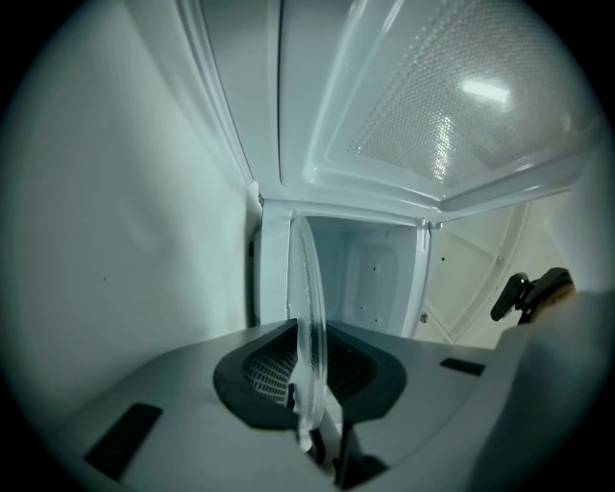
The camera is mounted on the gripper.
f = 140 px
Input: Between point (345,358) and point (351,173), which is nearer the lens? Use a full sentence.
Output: Of point (351,173) and point (345,358), the camera is closer to point (345,358).
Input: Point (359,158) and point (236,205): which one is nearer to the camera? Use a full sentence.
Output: Comparing point (359,158) and point (236,205), the smaller distance from the camera belongs to point (359,158).
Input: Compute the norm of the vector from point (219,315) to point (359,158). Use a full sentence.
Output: Going straight from point (219,315) to point (359,158) covers 0.147 m.
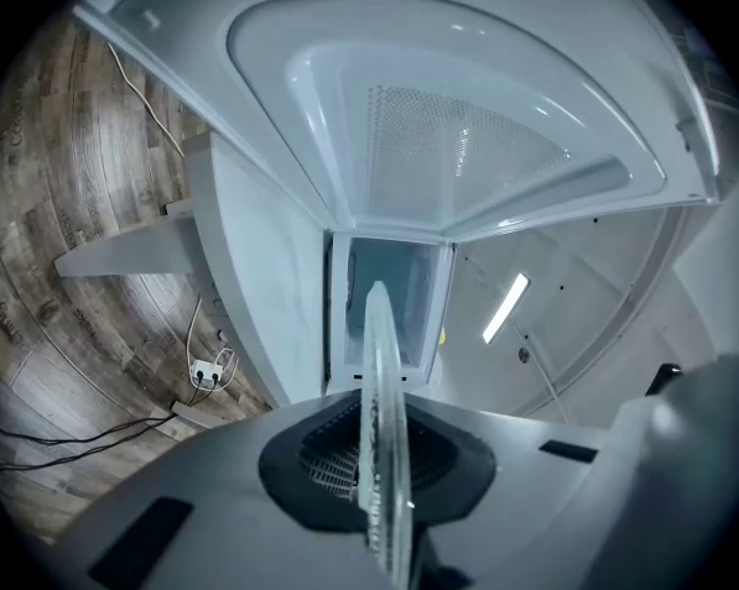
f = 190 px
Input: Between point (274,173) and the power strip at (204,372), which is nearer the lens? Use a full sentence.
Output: Of the power strip at (204,372) and point (274,173), the camera is closer to point (274,173).
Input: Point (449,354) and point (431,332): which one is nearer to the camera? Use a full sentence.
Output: Comparing point (449,354) and point (431,332), the smaller distance from the camera belongs to point (431,332).
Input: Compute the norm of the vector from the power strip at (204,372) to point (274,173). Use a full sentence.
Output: Going straight from the power strip at (204,372) to point (274,173) covers 1.076 m.
